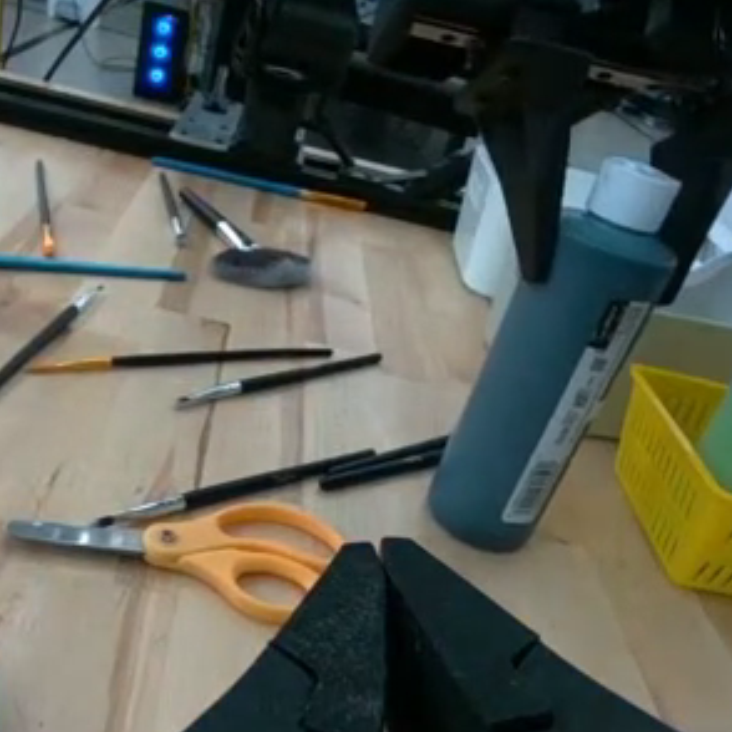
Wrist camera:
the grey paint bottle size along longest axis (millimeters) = 159
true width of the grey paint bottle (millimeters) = 45
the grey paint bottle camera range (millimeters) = 283
